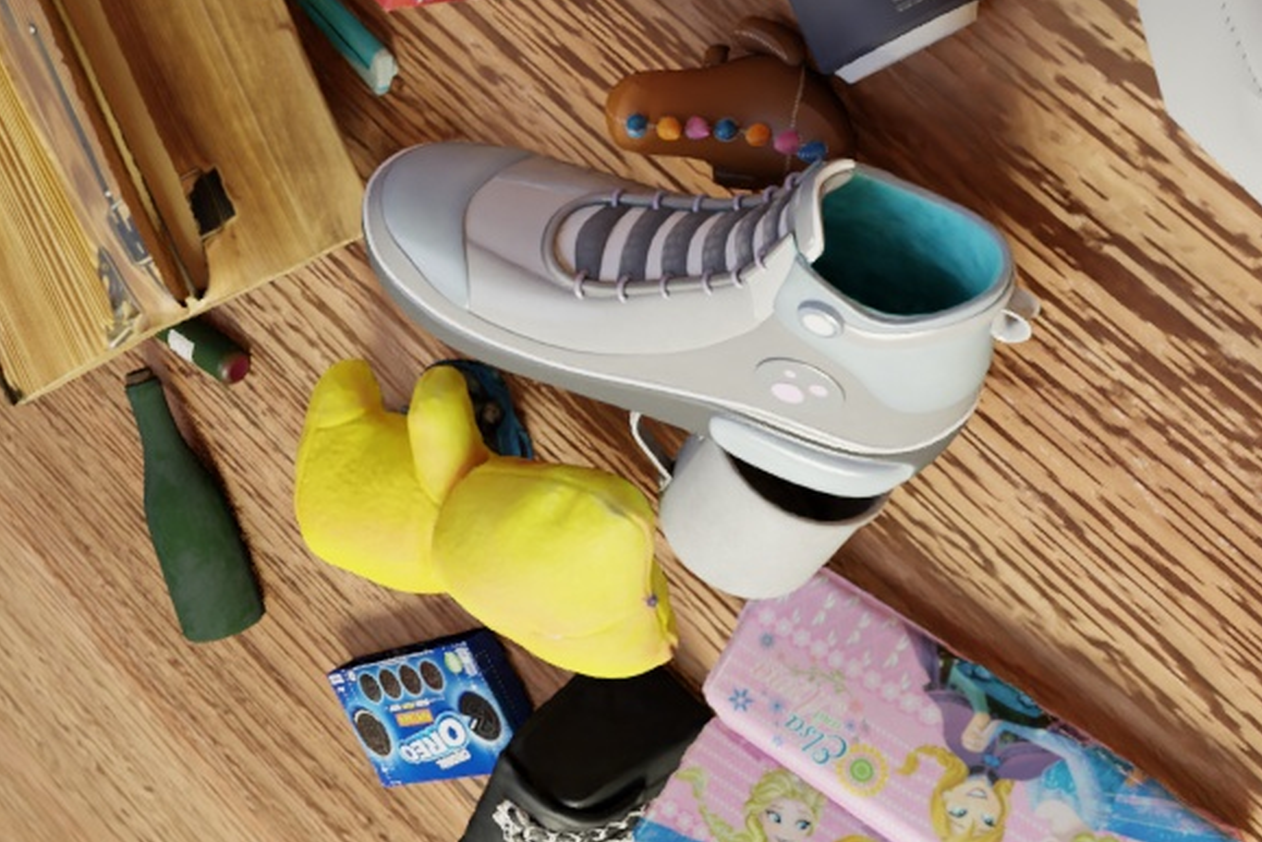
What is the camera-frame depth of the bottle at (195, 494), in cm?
124.9
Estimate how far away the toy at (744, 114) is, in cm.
77.2
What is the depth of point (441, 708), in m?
1.152
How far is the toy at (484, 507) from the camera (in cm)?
92.4
